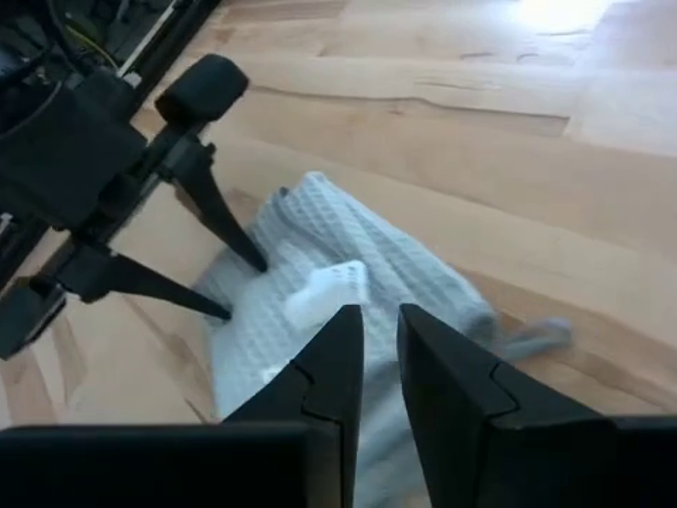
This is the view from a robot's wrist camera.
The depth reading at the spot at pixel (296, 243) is 0.278 meters.
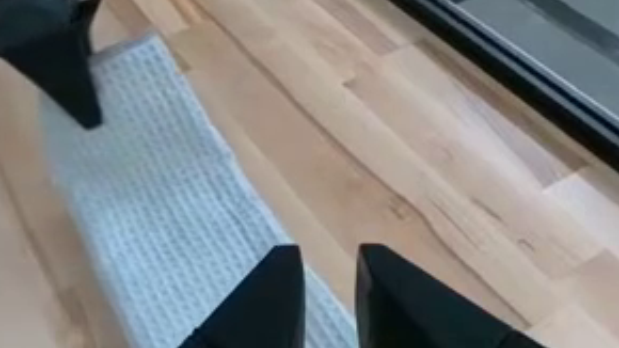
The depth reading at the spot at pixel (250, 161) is 0.486 meters.
